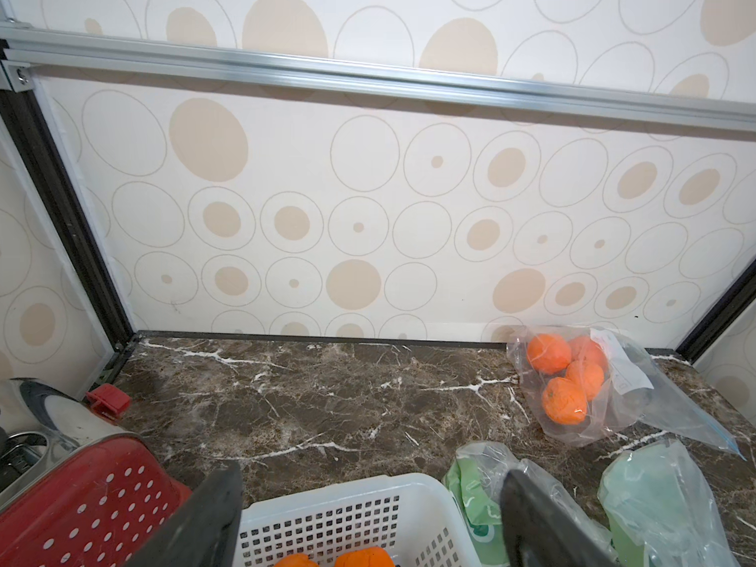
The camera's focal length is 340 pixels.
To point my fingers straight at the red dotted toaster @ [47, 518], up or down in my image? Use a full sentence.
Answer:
As shown by the wrist cam, the gripper reaches the red dotted toaster @ [47, 518] in aim by moving down.
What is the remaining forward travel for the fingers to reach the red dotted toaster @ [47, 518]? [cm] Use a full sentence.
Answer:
Along the gripper's pointing direction, the red dotted toaster @ [47, 518] lies ahead of the fingertips by 8.3cm.
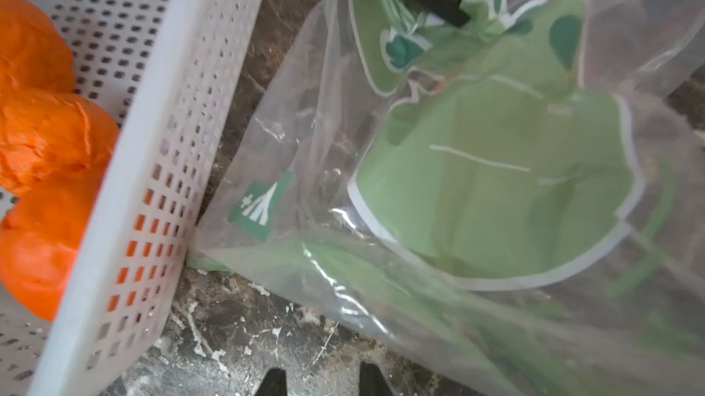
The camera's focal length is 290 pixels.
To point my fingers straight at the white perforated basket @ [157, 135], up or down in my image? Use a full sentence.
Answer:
As shown by the wrist cam, the gripper reaches the white perforated basket @ [157, 135] in aim by moving up.
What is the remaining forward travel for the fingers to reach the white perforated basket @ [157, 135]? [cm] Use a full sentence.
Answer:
Along the gripper's pointing direction, the white perforated basket @ [157, 135] lies ahead of the fingertips by 4.3cm.
